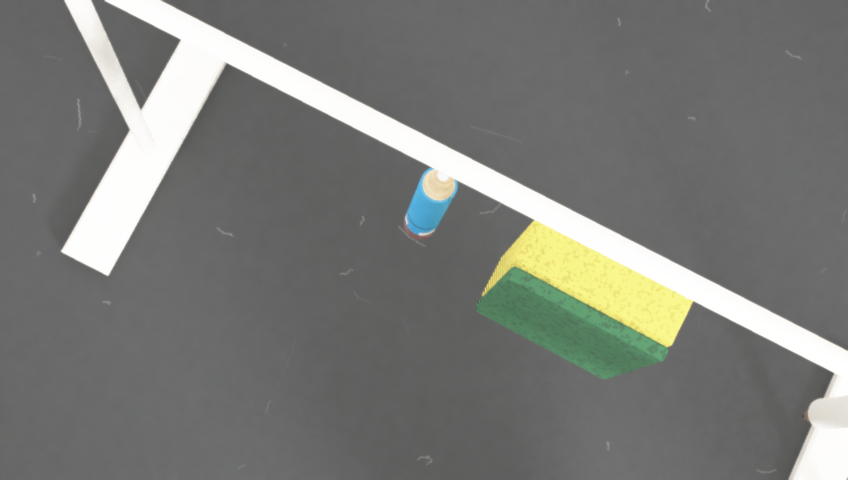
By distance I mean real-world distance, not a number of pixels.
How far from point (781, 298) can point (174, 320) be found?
14.97 inches

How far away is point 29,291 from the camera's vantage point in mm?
804

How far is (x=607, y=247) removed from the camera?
20.26 inches

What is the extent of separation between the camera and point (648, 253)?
51.6 cm

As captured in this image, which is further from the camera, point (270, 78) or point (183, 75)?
point (183, 75)

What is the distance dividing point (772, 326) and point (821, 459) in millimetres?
339

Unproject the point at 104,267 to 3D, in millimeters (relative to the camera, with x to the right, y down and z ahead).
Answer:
(-191, 16, 799)

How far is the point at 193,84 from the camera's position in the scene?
2.698 ft

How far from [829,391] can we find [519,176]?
23.5cm

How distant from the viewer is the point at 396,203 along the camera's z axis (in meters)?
0.83

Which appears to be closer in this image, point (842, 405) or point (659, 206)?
point (842, 405)

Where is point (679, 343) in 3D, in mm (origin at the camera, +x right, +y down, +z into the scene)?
(160, 65, 835)

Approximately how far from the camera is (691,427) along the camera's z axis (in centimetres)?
82.7

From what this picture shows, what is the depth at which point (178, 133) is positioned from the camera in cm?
81.6

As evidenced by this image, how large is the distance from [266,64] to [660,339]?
0.19 m

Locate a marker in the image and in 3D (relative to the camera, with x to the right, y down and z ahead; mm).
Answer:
(429, 203), at (2, -15, 563)

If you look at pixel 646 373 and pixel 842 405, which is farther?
pixel 646 373

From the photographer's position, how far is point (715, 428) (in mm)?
828
